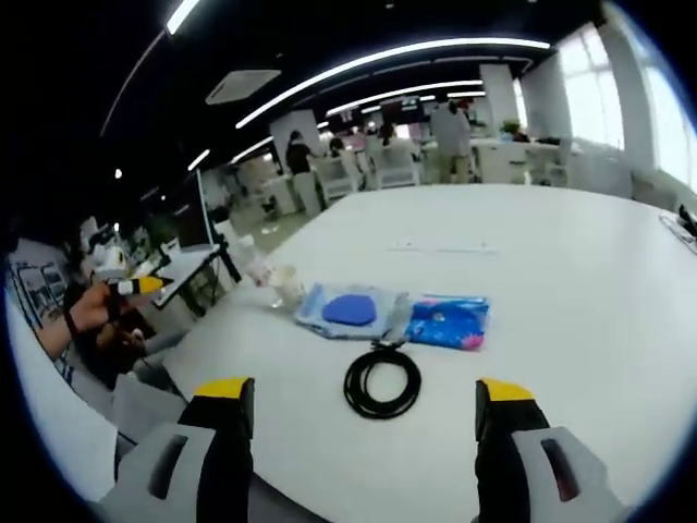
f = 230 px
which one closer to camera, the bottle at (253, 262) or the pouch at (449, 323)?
pouch
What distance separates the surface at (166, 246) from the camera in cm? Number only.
176.9
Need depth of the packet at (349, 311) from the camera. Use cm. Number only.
43.1
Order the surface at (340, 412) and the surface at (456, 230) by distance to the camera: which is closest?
surface at (340, 412)
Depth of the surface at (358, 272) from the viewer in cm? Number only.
55.5
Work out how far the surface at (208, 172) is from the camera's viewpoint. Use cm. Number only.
387.5
